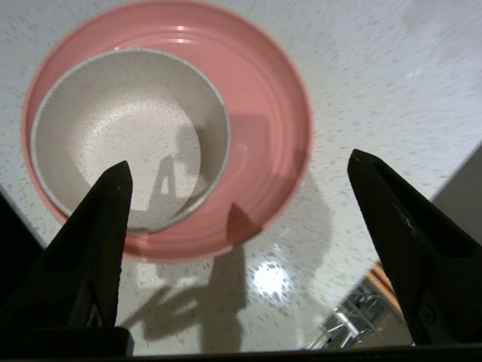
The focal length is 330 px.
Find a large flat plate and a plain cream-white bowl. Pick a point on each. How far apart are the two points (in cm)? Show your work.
Large flat plate: at (265, 125), depth ~ 25.3 cm
Plain cream-white bowl: at (130, 136), depth ~ 25.0 cm
Offset in the image plane ~ 10.4 cm
Depth offset = 25.3 - 25.0 = 0.3 cm
Straight-line distance = sqrt(offset in the image plane**2 + depth offset**2) = sqrt(10.4**2 + 0.3**2) = 10.4 cm
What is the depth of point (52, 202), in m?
0.20
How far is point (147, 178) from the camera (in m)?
0.24
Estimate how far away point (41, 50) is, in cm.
26.8
